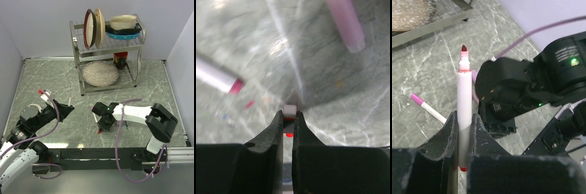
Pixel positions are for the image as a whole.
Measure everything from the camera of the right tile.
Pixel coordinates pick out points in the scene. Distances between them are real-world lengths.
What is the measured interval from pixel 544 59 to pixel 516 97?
6.6 centimetres

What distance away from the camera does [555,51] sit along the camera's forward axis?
0.832 ft

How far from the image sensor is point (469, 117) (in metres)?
0.118

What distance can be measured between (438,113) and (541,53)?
25.5cm

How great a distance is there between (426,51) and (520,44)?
38.5 centimetres

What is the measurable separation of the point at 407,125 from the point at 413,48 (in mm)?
211

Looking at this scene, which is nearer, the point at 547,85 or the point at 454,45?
the point at 547,85

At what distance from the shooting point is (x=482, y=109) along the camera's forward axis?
0.367 metres

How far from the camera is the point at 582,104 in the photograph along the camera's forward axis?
518 mm

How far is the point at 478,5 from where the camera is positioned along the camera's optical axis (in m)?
0.724

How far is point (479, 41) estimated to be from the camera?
2.033 feet

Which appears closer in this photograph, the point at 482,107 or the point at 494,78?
the point at 494,78

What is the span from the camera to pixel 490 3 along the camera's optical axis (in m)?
0.776

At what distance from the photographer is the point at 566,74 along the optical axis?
0.237 meters

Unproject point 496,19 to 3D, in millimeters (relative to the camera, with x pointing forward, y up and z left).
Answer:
(739, 309, -31)

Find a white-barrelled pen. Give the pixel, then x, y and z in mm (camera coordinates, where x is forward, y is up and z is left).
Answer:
(464, 99), at (112, -1, 15)

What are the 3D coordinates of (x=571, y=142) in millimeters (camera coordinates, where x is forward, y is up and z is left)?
(591, -138, -252)

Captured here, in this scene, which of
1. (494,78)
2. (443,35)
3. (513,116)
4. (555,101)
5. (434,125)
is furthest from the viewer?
(443,35)
